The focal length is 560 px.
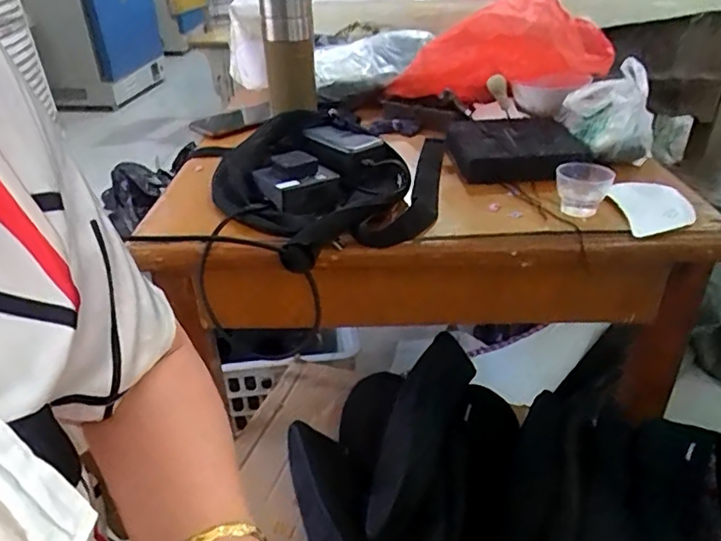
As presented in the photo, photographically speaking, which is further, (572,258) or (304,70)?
(304,70)

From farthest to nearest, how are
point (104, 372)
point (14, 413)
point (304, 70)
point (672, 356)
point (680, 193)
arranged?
point (672, 356), point (304, 70), point (680, 193), point (104, 372), point (14, 413)

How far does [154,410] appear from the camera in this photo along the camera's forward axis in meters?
0.326

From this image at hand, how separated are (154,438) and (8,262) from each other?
153 millimetres

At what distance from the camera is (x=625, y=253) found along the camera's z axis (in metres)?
0.553

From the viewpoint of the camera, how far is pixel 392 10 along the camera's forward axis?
1.151 metres

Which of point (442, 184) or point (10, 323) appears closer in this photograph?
point (10, 323)

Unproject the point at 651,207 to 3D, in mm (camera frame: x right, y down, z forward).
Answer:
(309, -67, 600)

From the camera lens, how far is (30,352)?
8.02 inches

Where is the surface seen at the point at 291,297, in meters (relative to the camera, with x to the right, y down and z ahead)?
(-0.079, 0.031, 0.642)

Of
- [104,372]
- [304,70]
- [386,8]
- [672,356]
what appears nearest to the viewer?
[104,372]

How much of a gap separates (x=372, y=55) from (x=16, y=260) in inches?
34.05

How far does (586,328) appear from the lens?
1.023m

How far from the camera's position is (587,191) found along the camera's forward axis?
588mm

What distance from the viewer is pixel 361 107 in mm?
910

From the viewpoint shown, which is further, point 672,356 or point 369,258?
point 672,356

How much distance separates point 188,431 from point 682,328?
2.690 ft

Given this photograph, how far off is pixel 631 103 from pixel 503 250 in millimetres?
290

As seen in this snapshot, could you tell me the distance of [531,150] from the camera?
2.169 ft

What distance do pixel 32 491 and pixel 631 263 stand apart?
531 millimetres

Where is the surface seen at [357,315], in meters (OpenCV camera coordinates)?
(-0.003, 0.049, 0.619)

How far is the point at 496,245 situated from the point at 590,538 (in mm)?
289

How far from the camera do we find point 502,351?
1.076 meters
